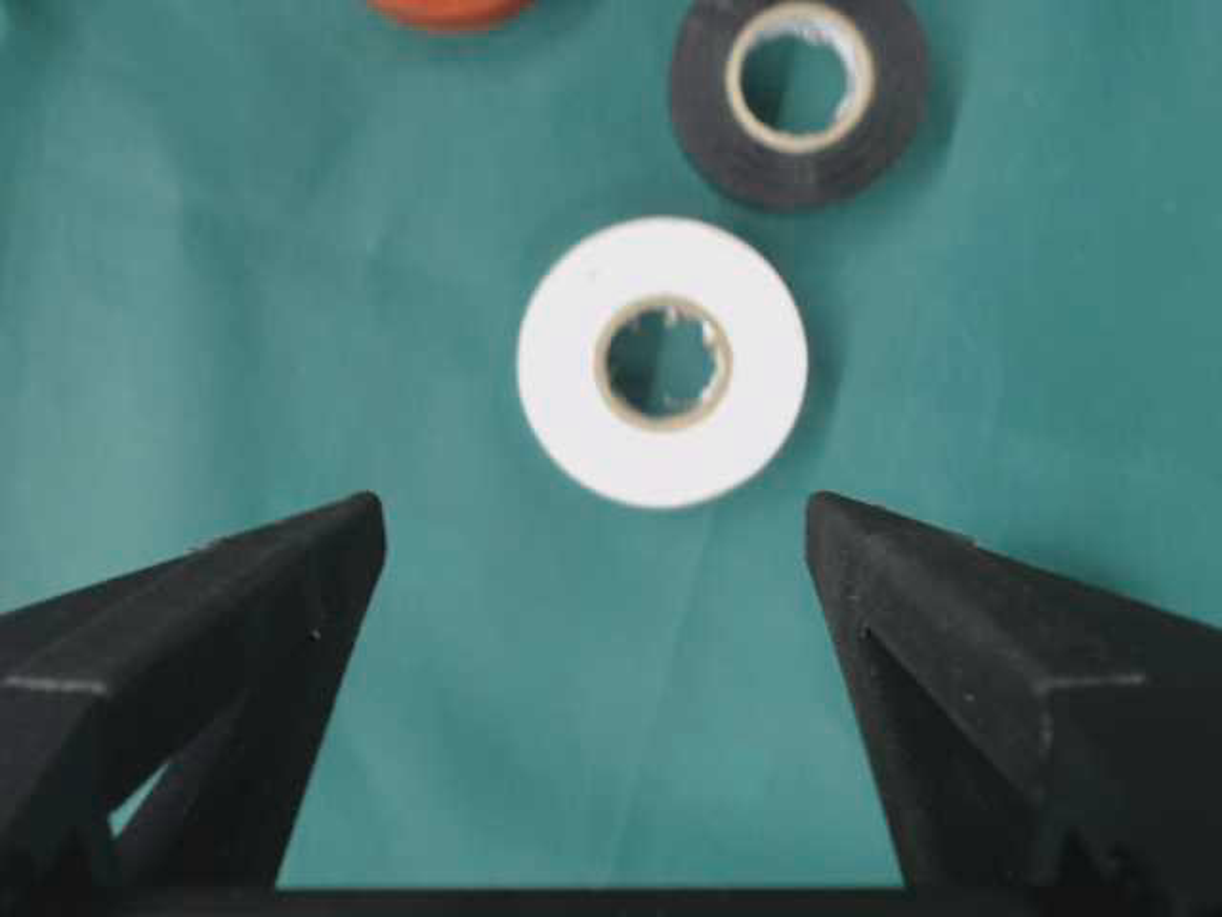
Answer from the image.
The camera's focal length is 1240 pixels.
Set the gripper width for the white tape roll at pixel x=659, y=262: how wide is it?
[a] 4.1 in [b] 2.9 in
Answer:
[b] 2.9 in
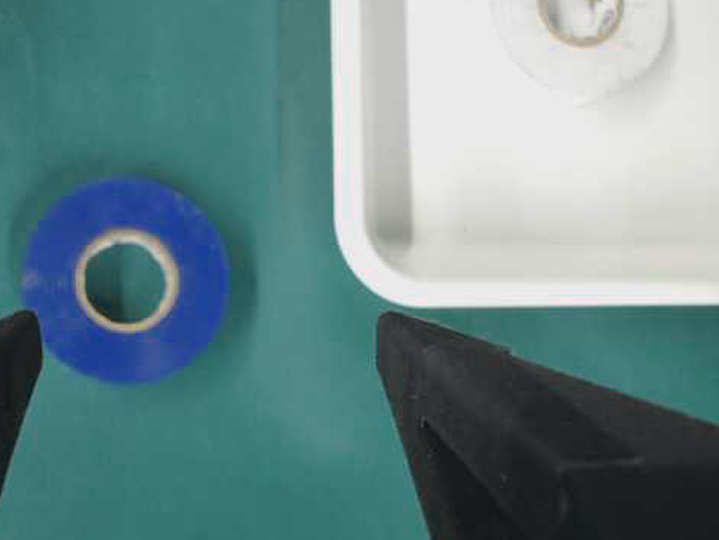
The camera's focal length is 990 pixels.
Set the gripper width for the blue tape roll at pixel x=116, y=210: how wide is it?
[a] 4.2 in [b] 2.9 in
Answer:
[b] 2.9 in
